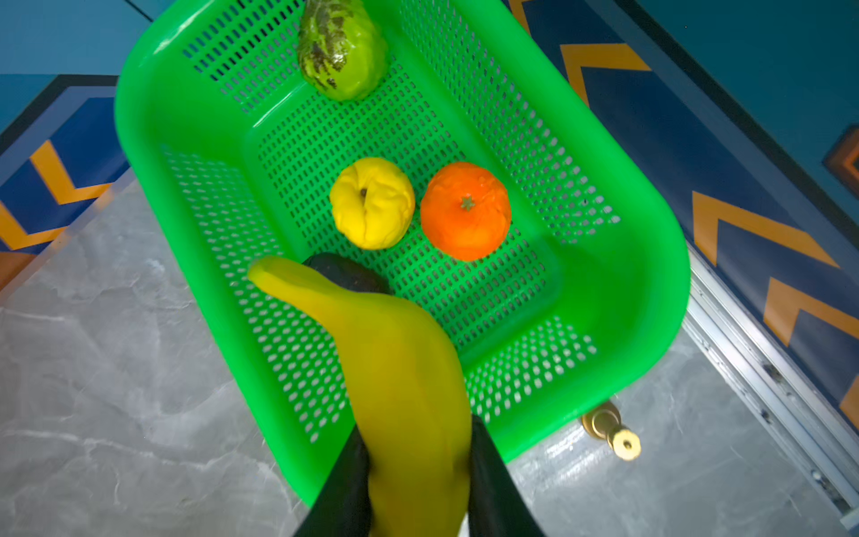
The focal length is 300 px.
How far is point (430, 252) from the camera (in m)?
0.274
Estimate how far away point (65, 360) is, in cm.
34.2
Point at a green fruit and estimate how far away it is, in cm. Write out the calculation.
Location: (341, 41)
Edges: (298, 50), (387, 50)
Span in pixels = 387 - 298 = 89 px
True span ~ 7.1 cm
Depth = focal length * true span / span in pixels = 300 * 7.1 / 89 = 23.9 cm
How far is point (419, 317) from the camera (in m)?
0.080
